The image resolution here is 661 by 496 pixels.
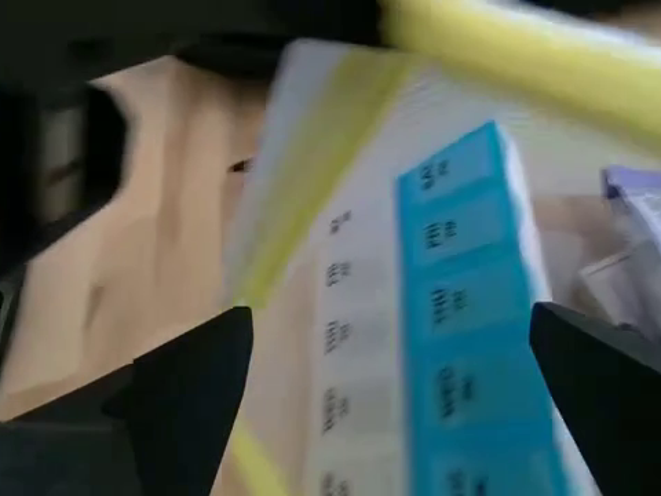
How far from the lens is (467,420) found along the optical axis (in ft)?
0.39

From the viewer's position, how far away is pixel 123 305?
0.26 m

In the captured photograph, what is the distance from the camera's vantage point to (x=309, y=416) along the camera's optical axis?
19.2cm

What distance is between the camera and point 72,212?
121mm

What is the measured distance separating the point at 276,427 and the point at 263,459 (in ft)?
0.04

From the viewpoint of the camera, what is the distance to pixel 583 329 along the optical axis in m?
0.08

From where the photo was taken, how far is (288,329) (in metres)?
0.22

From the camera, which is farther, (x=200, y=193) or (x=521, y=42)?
(x=200, y=193)

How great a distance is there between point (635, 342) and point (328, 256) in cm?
15.6

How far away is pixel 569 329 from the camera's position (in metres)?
0.09

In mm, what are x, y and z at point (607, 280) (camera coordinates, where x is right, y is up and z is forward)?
(104, -12, 161)

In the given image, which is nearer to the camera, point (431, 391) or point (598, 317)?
point (431, 391)

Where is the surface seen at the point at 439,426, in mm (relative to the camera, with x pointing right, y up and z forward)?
(31, -51, 125)

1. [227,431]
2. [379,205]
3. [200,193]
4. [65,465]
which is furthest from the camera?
[200,193]

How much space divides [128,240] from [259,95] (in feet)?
0.42

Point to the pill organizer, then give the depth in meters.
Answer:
(466, 317), 0.132 meters

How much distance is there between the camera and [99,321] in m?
0.26

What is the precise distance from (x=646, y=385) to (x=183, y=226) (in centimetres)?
25.1
